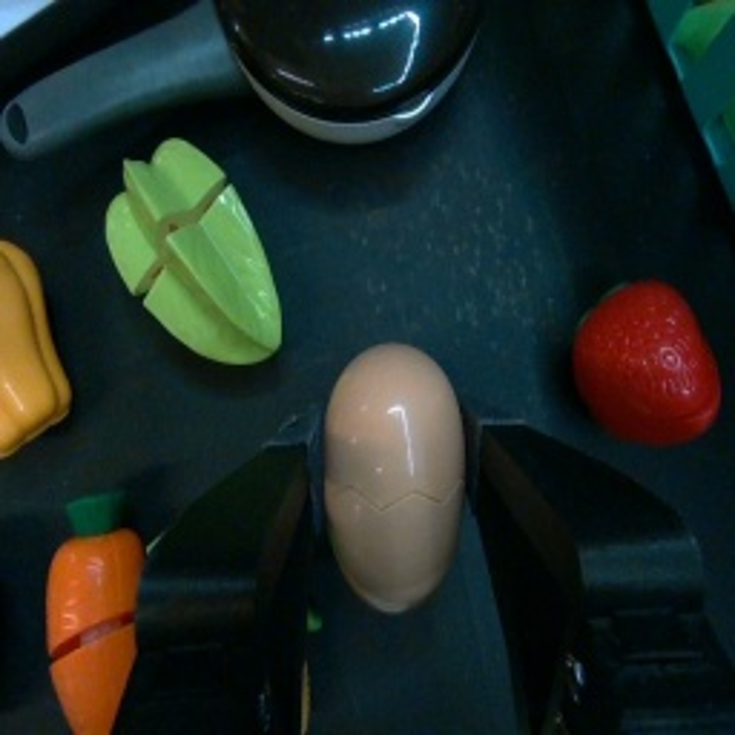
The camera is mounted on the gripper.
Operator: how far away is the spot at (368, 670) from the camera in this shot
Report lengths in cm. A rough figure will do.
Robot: 18 cm
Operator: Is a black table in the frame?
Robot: yes
